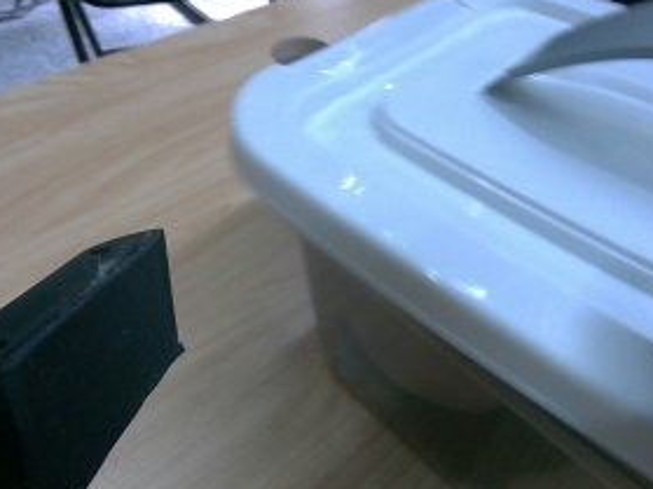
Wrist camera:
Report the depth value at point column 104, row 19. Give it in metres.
1.621 m
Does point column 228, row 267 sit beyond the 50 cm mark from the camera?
no
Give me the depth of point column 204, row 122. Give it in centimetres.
35.5 cm
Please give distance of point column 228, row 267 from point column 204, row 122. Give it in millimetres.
126 mm
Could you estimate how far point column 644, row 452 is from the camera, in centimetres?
8.6 cm
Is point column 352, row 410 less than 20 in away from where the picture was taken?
yes
